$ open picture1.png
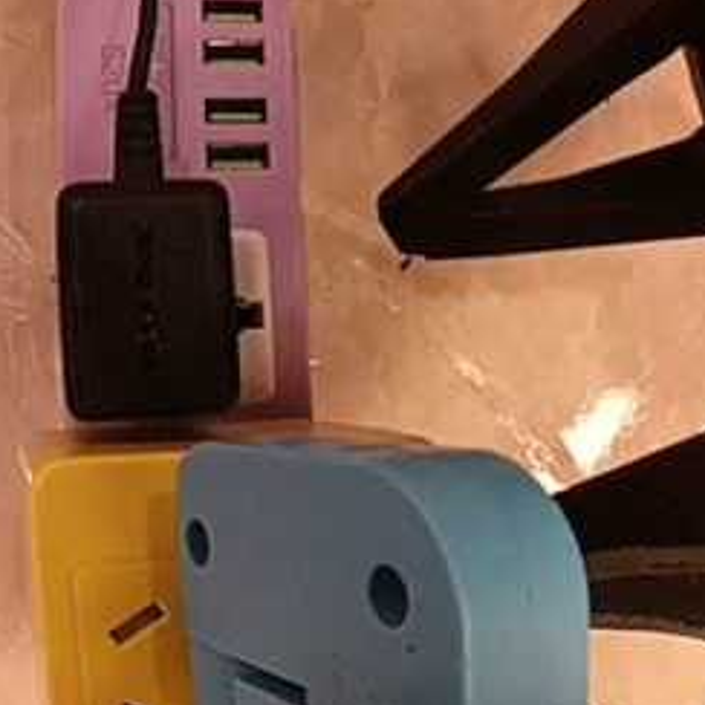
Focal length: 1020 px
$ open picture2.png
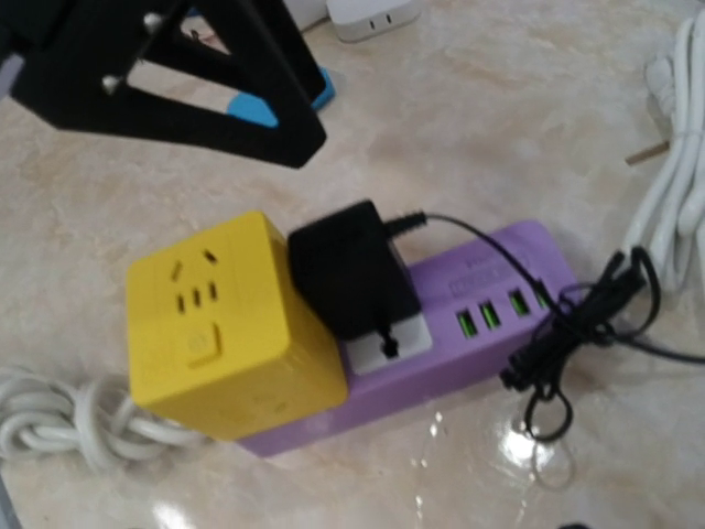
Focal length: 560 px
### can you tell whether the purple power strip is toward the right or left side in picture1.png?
left

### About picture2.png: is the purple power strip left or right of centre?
right

